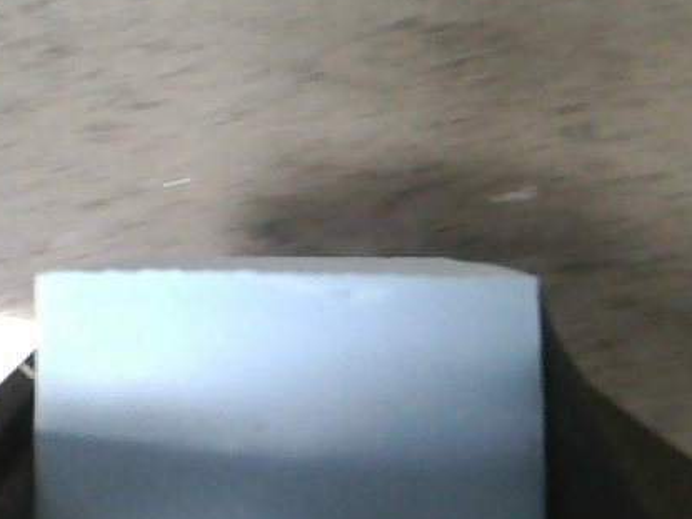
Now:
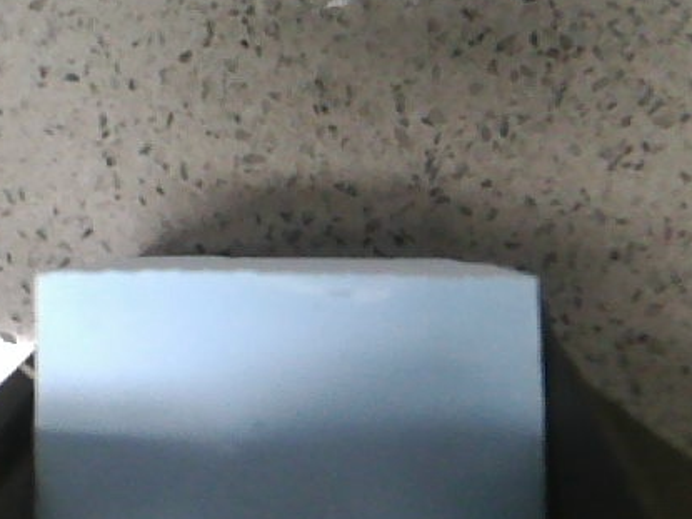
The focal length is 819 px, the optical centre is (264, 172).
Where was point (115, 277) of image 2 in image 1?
moved
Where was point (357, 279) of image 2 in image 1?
moved
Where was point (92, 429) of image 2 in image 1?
moved
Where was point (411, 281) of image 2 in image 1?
moved
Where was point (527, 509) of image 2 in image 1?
on the gripper
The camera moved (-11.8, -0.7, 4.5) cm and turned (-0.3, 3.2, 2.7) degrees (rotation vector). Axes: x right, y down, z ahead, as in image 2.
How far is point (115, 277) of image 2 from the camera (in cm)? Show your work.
Match in image 1: it moved, so can't triangulate
Depth ≈ 9.7 cm
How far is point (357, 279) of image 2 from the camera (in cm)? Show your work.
Match in image 1: it moved, so can't triangulate
Depth ≈ 9.5 cm
